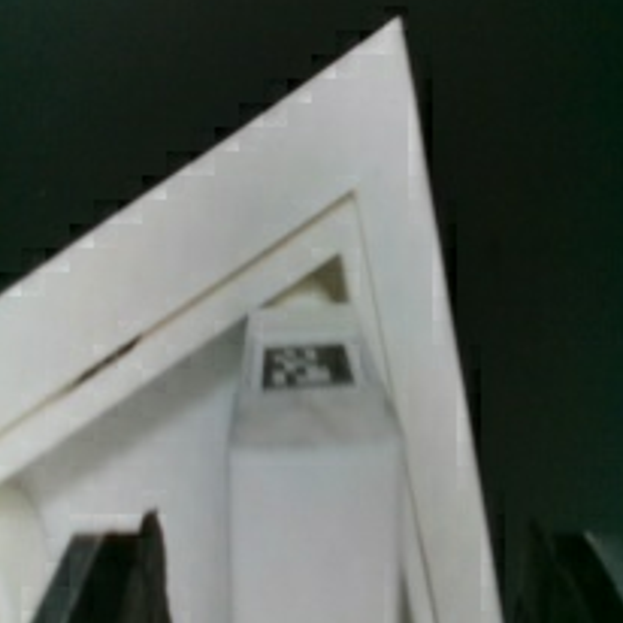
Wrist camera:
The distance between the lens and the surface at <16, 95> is 16 centimeters.
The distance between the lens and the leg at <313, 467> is 8 centimeters.
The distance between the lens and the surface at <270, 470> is 8 centimeters.
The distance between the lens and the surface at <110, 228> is 14 centimeters.
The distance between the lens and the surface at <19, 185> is 16 centimeters.
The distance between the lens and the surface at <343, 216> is 14 centimeters.
